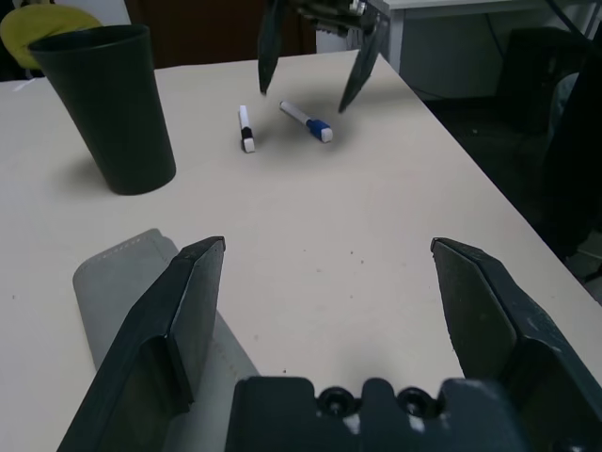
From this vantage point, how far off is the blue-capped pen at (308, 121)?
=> 38.2 centimetres
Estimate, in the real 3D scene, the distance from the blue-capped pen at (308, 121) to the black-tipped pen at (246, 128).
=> 6.3 centimetres
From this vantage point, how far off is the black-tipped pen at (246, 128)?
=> 37.2 centimetres
